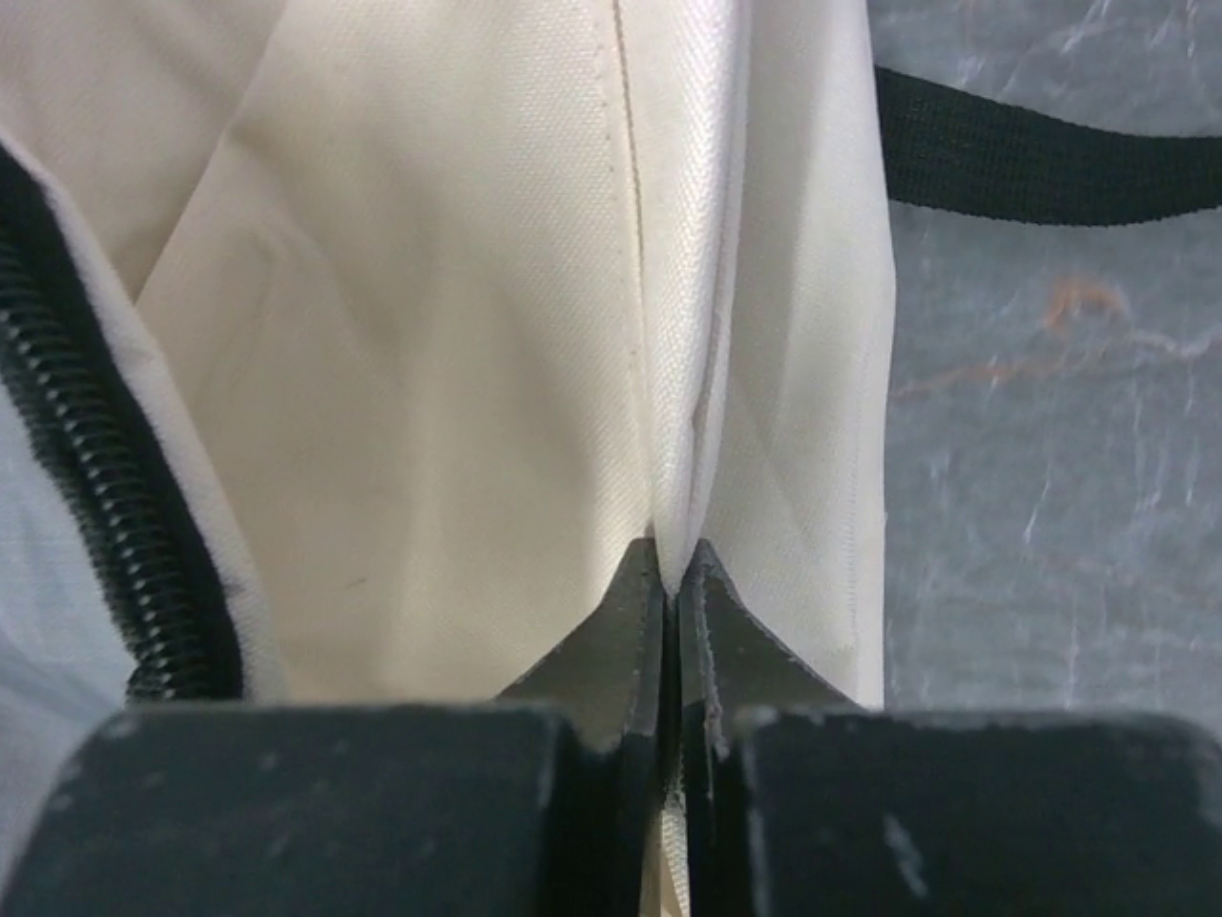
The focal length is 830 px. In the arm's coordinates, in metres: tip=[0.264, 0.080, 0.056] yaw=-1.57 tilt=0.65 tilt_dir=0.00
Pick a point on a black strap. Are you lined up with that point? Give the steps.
Black strap: pixel (993, 161)
Spot straight below the gripper: (676, 484)
Offset right in the image: about 0.069 m
Offset up in the image: about 0.073 m
Image right, in the arm's axes = (cos(yaw), sin(yaw)) = (cos(-1.57), sin(-1.57)) = (0.001, -1.000)
Image up, in the arm's axes = (-sin(yaw), cos(yaw)) = (1.000, 0.001)
Move = offset right * image right + offset up * image up = 0.069 * (0.001, -1.000) + 0.073 * (1.000, 0.001) = (0.073, -0.069) m
Goal = tip + move = (0.264, 0.080) + (0.073, -0.069) = (0.337, 0.011) m
Length of the move = sqrt(0.073^2 + (-0.069)^2) = 0.100 m
Lined up (within 0.02 m)? 0.100 >= 0.02, so no
